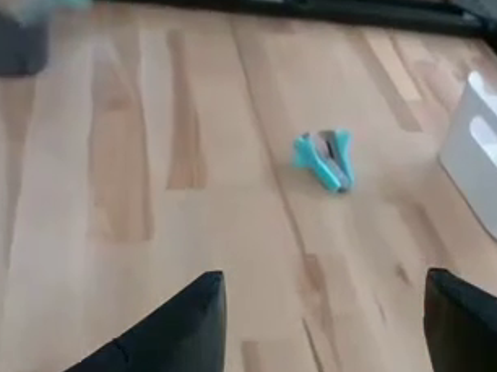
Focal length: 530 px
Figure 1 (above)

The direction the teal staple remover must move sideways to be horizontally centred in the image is left.
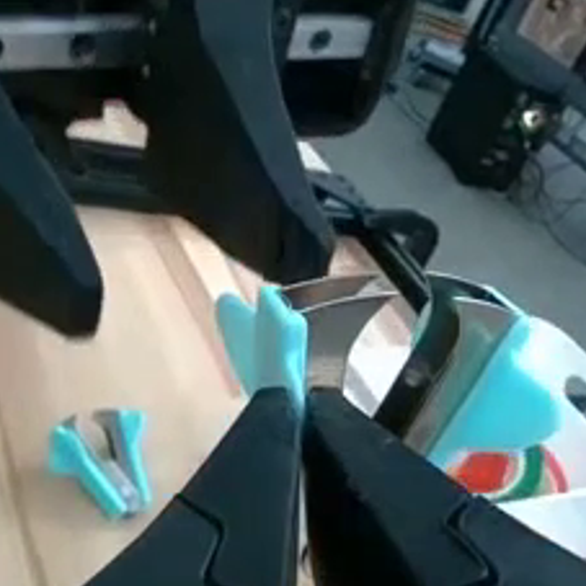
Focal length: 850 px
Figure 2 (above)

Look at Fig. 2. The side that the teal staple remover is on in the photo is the left.
